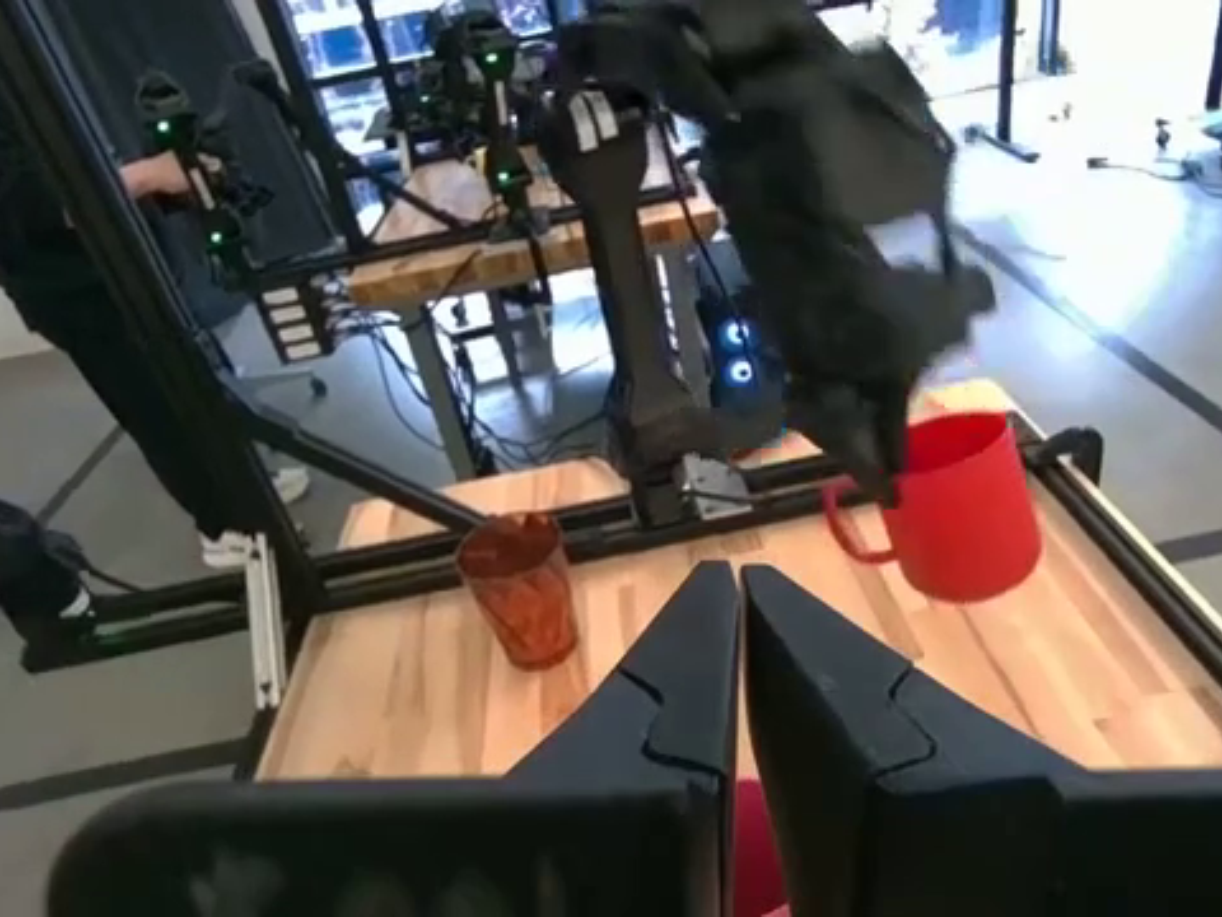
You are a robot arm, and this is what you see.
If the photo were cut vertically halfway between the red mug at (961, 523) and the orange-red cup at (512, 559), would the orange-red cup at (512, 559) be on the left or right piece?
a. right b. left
b.

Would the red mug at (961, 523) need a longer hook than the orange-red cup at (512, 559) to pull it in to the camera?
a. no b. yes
a.

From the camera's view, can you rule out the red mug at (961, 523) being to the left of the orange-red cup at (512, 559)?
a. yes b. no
a.

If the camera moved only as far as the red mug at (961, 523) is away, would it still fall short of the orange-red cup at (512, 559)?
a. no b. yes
b.

